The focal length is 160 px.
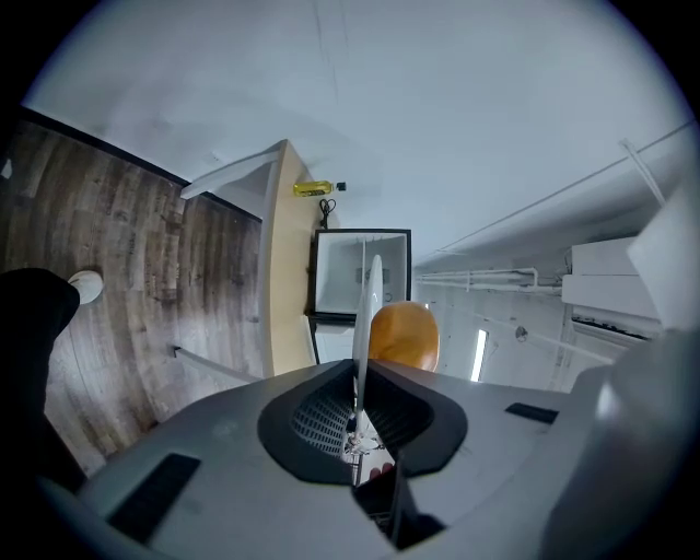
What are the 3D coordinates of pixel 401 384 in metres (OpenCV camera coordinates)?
(0.024, 0.052, 0.071)

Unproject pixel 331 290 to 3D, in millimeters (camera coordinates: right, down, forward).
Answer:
(-113, 62, 912)

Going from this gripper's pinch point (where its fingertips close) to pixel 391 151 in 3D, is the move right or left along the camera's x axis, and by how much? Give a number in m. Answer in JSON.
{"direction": "right", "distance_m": 0.143}

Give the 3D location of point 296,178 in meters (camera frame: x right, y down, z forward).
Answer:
(-0.218, -0.397, 0.574)

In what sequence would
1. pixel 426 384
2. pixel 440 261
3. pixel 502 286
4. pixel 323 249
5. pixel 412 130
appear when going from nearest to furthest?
pixel 426 384 < pixel 412 130 < pixel 323 249 < pixel 502 286 < pixel 440 261

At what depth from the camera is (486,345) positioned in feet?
6.248

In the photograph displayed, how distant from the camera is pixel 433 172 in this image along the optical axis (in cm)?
63.6

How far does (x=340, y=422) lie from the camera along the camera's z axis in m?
0.086

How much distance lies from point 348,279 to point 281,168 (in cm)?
61.8

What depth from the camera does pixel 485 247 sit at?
184.9cm

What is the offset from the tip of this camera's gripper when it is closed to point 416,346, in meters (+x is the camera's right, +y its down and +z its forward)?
(0.040, -0.003, 0.005)

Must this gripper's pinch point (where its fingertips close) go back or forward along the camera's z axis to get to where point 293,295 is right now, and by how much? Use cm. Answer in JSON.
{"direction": "forward", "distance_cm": 49.8}

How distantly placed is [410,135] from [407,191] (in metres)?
0.416

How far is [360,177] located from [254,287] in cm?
121.0

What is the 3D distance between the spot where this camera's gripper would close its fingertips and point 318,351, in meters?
0.701

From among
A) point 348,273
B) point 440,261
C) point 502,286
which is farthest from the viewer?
point 440,261

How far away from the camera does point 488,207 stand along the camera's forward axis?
0.850 m

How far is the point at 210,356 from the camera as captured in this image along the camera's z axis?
0.846 metres

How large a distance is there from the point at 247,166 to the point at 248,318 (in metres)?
1.162

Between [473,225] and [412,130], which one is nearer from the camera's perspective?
[412,130]

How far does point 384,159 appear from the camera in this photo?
59.0 cm

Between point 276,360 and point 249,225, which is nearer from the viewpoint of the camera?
point 276,360

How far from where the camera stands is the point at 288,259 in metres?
0.559

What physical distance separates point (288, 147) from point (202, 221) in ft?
2.515

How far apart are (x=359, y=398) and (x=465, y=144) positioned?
779 mm

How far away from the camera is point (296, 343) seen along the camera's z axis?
2.043 feet

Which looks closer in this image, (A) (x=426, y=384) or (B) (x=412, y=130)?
(A) (x=426, y=384)
